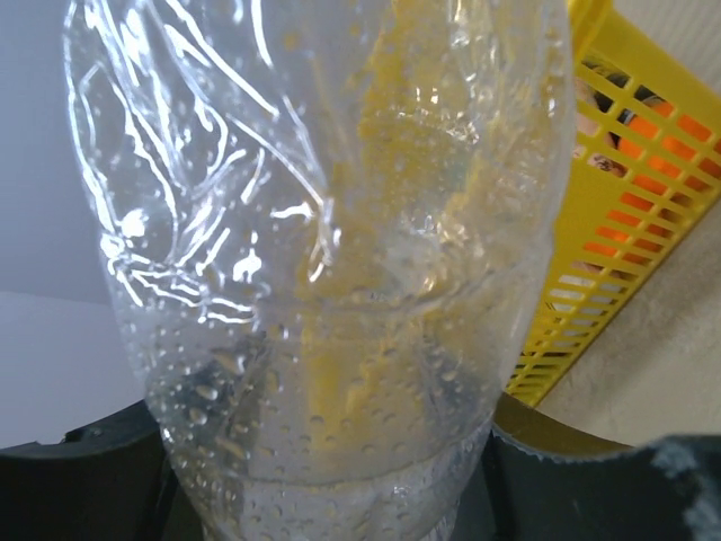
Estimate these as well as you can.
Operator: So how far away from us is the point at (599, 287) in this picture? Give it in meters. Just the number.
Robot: 0.384
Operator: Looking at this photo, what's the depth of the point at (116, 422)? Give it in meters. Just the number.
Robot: 0.078
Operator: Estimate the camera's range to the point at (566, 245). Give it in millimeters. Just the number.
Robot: 337
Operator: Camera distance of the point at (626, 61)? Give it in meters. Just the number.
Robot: 0.251
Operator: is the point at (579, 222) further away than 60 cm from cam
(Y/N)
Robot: N
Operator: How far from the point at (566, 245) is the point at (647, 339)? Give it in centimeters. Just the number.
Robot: 14.2
